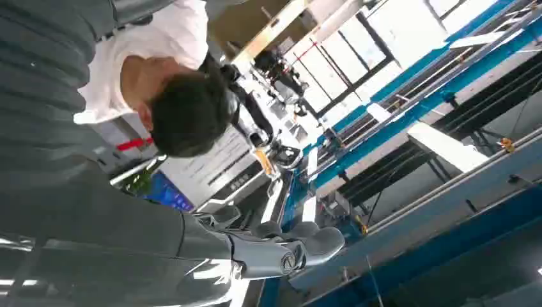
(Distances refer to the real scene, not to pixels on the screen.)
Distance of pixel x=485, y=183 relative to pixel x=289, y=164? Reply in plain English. ~142 cm
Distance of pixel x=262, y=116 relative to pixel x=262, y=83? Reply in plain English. ~260 cm
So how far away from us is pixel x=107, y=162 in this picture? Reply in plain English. Depth: 138 cm.
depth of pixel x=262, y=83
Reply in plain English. Estimated at 443 cm.
